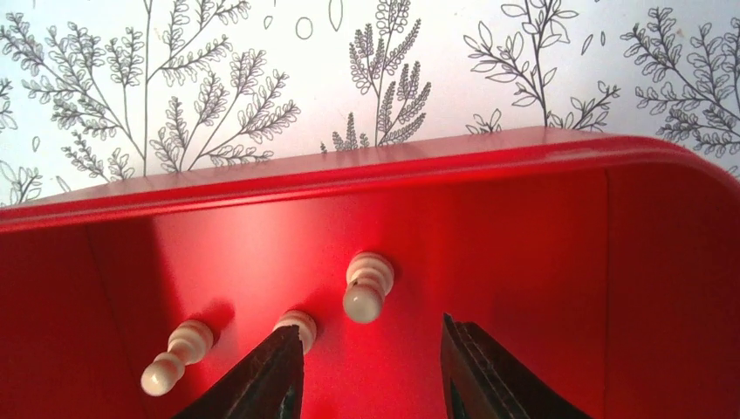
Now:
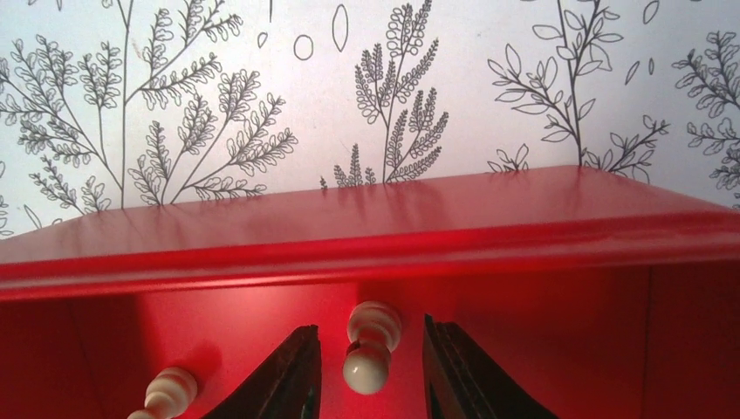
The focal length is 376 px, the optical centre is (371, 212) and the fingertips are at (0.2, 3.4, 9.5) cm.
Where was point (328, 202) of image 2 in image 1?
[327, 164]
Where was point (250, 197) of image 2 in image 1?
[258, 162]
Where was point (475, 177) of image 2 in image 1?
[455, 139]
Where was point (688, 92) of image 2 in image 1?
[635, 60]
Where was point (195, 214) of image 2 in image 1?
[209, 177]
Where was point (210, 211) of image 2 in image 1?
[223, 174]
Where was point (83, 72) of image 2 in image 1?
[110, 54]
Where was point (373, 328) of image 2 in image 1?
[370, 272]
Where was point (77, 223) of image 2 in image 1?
[102, 188]
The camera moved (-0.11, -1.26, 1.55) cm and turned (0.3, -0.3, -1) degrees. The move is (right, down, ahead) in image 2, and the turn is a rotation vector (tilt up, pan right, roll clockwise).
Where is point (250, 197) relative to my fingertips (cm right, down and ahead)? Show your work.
Same point in image 1: (258, 162)
Lens distortion: small
With the camera's turn undone = (258, 162) rotated by (-0.3, 0.3, 1) degrees = (261, 162)
Shift in y = 162 - 197 = -35 px
Pixels from centre = 162 - 212 = -50 px
Depth = (focal length * move down - pixels from centre * move ahead) / shift = (376 * (-1.26) - (-50) * 1.55) / (-35) = (-473.76 - (-77.5)) / (-35) = -396.26 / (-35) = 11.3 cm
Right of the camera = (x - centre x) * depth / focal length = (250 - 371) * 11.3 / 376 = -3.6 cm
Down from the camera = (y - centre y) * depth / focal length = (197 - 212) * 11.3 / 376 = -0.5 cm
Offset = (right, down, depth) - fingertips = (-3.6, -0.5, 11.3) - (0.2, 3.4, 9.5) = (-3.8, -3.9, 1.8) cm
Would closing now pinch that exact spot? no
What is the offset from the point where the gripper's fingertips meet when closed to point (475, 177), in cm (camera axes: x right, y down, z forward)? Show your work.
Same point in image 1: (455, 139)
Lens distortion: small
With the camera's turn undone = (455, 139) rotated by (-0.3, 0.3, 1) degrees = (458, 142)
Shift in y = 142 - 177 = -35 px
Pixels from centre = 142 - 212 = -70 px
Depth = (focal length * move down - pixels from centre * move ahead) / shift = (376 * (-1.26) - (-70) * 1.55) / (-35) = (-473.76 - (-108.5)) / (-35) = -365.26 / (-35) = 10.4 cm
Right of the camera = (x - centre x) * depth / focal length = (475 - 371) * 10.4 / 376 = 2.9 cm
Down from the camera = (y - centre y) * depth / focal length = (177 - 212) * 10.4 / 376 = -1.0 cm
Offset = (right, down, depth) - fingertips = (2.9, -1.0, 10.4) - (0.2, 3.4, 9.5) = (2.7, -4.4, 0.9) cm
Would closing now pinch that exact spot? no
